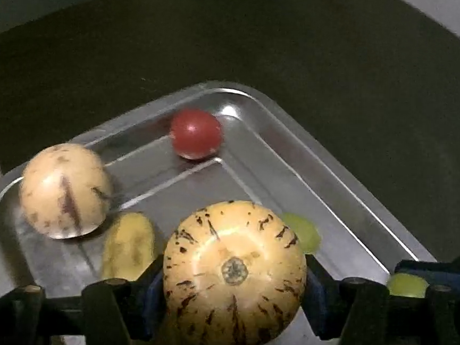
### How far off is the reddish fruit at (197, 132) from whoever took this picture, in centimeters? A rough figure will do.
The depth is 23 centimeters.

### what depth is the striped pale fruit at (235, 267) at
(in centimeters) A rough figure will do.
That's 13 centimeters.

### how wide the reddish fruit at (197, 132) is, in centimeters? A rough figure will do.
About 3 centimeters.

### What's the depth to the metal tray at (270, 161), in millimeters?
The camera is 255 millimeters from the metal tray at (270, 161).

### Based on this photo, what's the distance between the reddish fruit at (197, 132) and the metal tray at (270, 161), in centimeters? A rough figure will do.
5 centimeters or so.

